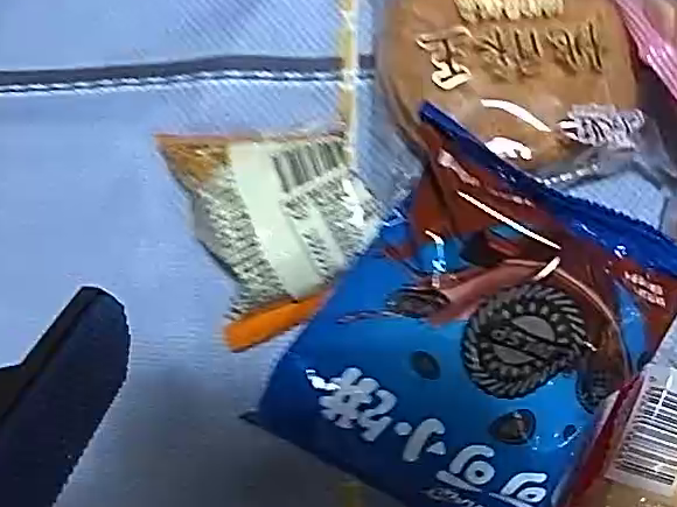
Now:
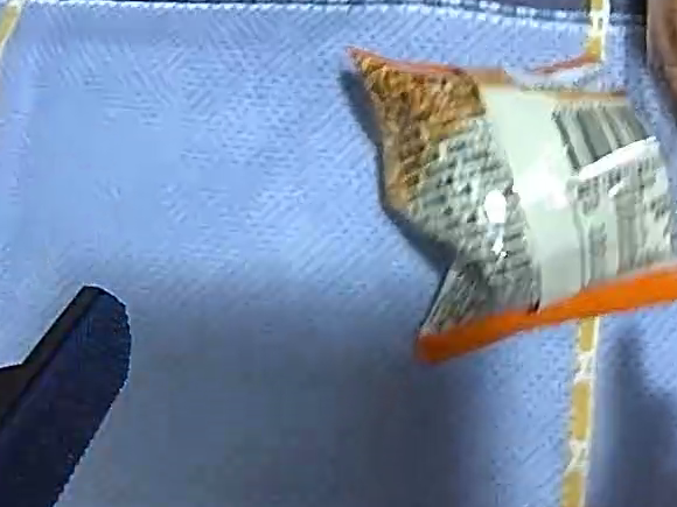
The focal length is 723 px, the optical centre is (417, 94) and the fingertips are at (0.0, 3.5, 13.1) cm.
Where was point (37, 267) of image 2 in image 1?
out of view
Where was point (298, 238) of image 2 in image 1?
[140, 267]
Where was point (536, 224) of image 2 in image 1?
[264, 236]
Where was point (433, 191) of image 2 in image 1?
[208, 221]
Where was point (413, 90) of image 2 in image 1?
[187, 154]
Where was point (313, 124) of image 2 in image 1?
[143, 178]
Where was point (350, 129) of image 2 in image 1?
[168, 181]
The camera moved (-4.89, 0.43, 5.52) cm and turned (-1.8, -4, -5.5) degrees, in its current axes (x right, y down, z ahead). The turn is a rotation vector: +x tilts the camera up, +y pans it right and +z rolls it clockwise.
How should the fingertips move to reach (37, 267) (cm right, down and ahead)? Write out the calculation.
Match in image 1: out of view, so can't triangulate
Depth by eye ≈ 15.6 cm
Right of the camera ≈ -9.3 cm
Down from the camera ≈ 4.3 cm
Offset = (right, down, depth) − fingertips = (-9.3, 4.3, 15.6) − (0.0, 3.5, 13.1) = (-9.3, 0.8, 2.5) cm
If I closed now, would that point be between the fingertips? no
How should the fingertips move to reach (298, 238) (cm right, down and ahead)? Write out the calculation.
Match in image 1: (140, 267)
Lens distortion: too large to triangulate
Depth by eye ≈ 15.8 cm
Right of the camera = (x − centre x) × depth / focal length = (298 − 417) × 15.8 / 723 = -2.6 cm
Down from the camera = (y − centre y) × depth / focal length = (238 − 94) × 15.8 / 723 = 3.1 cm
Offset = (right, down, depth) − fingertips = (-2.6, 3.1, 15.8) − (0.0, 3.5, 13.1) = (-2.6, -0.4, 2.7) cm
If I closed now, would that point be between the fingertips? no
